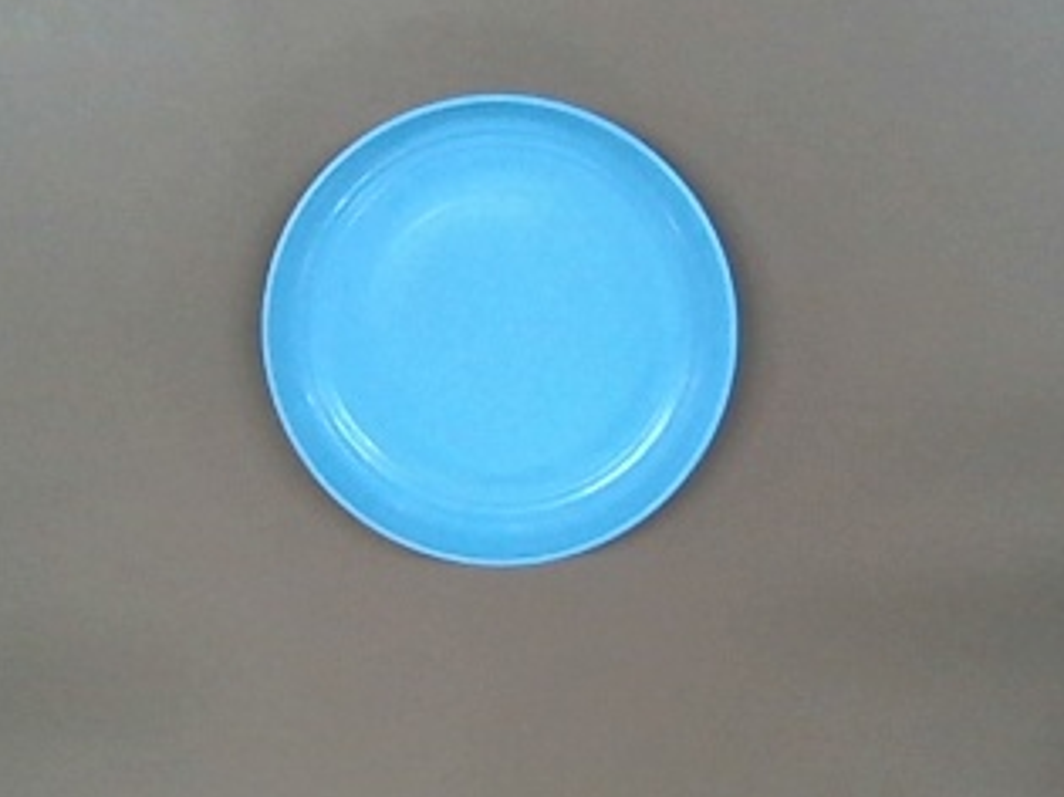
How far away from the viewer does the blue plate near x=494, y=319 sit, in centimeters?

57 centimeters

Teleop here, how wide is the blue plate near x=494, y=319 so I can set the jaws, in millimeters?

201 millimeters

